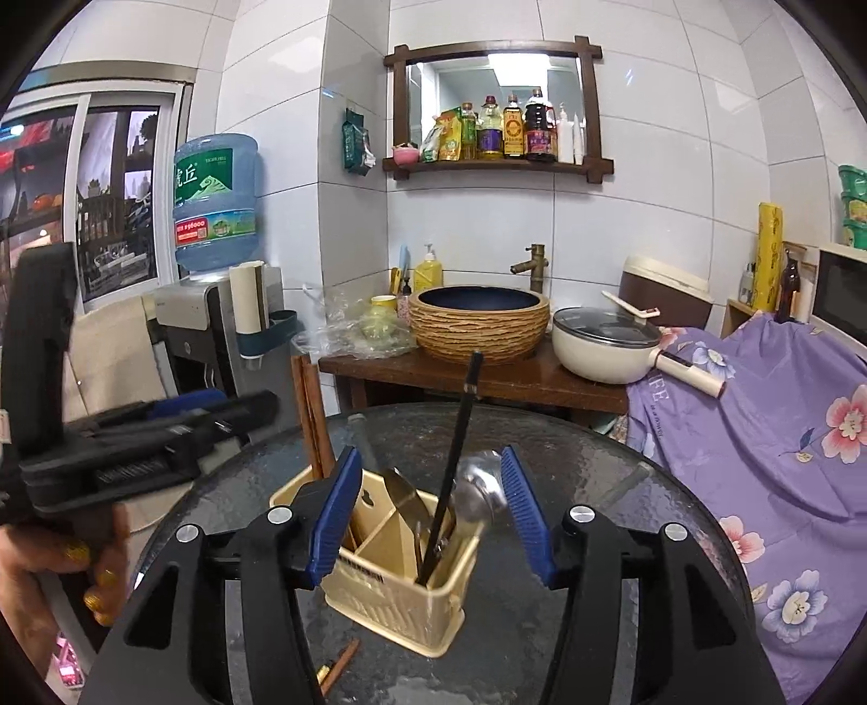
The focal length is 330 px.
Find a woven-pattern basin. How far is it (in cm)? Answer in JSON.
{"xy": [480, 322], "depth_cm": 72.7}
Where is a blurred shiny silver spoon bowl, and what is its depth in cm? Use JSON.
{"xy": [480, 488], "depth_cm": 19.5}
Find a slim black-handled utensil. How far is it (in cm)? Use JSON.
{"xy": [452, 472], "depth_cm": 19.5}
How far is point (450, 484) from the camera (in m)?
0.196
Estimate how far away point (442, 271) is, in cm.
113.5
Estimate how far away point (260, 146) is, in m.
0.741
